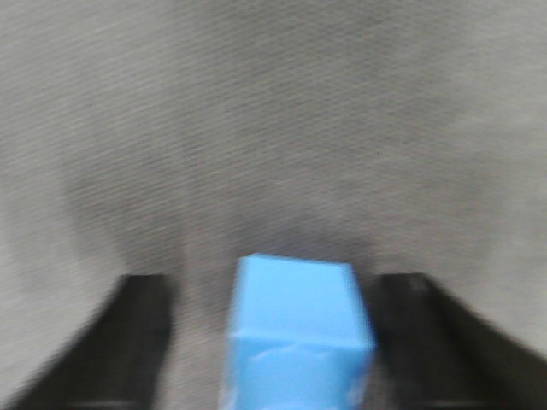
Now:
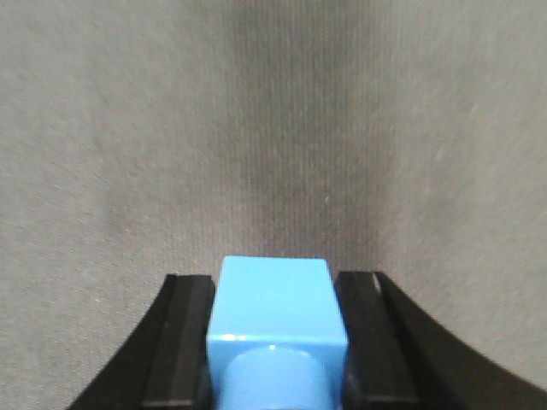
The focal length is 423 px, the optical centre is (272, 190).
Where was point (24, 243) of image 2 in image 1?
out of view
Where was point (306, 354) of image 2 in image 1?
moved
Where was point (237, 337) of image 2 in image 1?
moved
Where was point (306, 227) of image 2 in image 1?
hidden
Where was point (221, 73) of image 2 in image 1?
[171, 50]
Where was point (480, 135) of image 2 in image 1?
out of view
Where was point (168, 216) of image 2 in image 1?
[106, 270]
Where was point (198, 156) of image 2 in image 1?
[144, 184]
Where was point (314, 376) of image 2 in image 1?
moved
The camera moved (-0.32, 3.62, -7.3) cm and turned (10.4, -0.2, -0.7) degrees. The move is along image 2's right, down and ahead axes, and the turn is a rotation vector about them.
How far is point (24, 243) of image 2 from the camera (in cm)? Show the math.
Same point in image 1: out of view, so can't triangulate
Depth ≈ 20.4 cm
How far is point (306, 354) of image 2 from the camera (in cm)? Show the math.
Same point in image 1: it moved, so can't triangulate
Depth ≈ 8.3 cm
